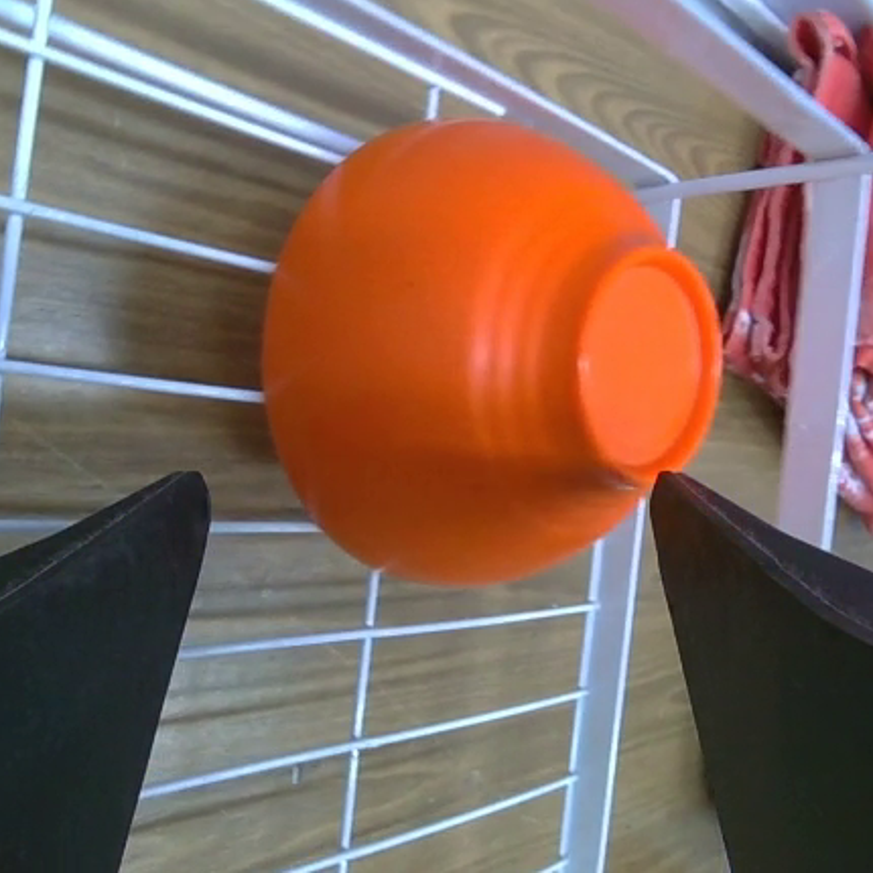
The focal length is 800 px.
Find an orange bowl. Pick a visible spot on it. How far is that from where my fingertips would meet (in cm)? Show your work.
Where the fingertips would meet: at (426, 495), depth ≈ 14.9 cm
Orange bowl: at (492, 356), depth ≈ 14.3 cm
Forward = object depth - fingertip depth = 14.3 - 14.9 = -0.6 cm
Right of the fingertips ≈ 1.2 cm
Down from the fingertips ≈ -2.6 cm
Total distance = √(forward² + right² + down²) = √((-0.6)² + 1.2² + (-2.6)²) = 2.9 cm
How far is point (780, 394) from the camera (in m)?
0.344
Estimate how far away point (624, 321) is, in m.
0.151
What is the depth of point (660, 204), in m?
0.241
